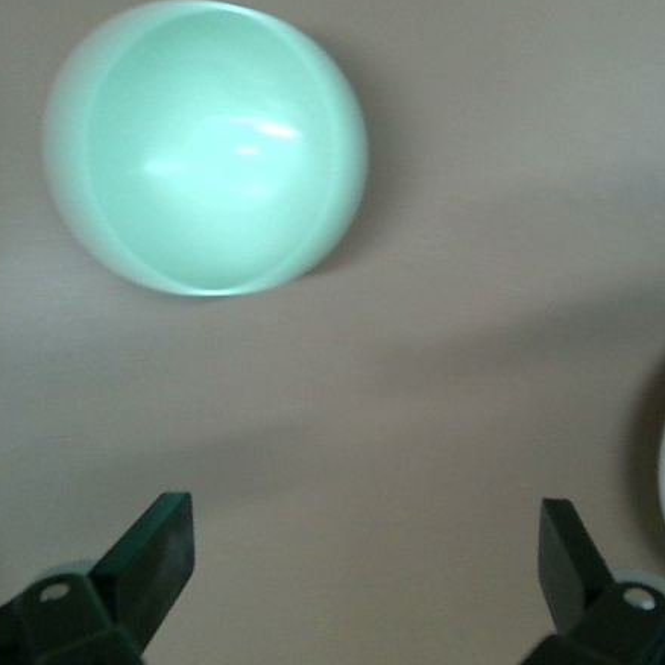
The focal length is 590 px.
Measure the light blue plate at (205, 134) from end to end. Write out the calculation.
Actual size: about 13.5 cm
Edges: (204, 0), (204, 295)
Size in pixels = 295 - 0 = 295 px
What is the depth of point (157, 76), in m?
0.290
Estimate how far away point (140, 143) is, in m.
0.300
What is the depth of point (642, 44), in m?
0.329
